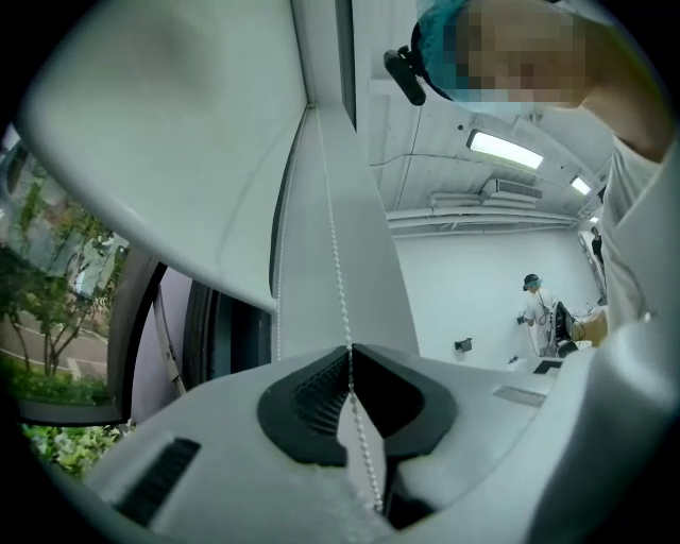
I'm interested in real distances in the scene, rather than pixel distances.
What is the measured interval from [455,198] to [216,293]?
2364mm

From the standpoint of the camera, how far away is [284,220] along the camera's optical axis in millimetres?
324

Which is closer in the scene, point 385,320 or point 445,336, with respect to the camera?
point 385,320

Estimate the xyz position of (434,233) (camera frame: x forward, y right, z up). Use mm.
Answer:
(1873, 1178, 491)

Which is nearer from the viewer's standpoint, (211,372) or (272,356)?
(211,372)

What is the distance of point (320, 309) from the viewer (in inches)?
9.78

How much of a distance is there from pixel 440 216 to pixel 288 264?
1.97 metres

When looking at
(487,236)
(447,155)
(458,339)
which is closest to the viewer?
(447,155)

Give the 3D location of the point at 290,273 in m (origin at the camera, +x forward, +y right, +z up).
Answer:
(0.276, -0.092, -0.004)

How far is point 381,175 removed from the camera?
1492 mm

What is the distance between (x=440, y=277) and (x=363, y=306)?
188.0 cm

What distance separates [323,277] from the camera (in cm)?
26.9

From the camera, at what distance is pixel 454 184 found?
1.57 m

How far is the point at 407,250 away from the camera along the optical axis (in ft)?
6.20

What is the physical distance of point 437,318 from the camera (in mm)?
1566

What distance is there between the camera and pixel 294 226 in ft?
1.03

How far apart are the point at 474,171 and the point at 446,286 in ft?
4.67
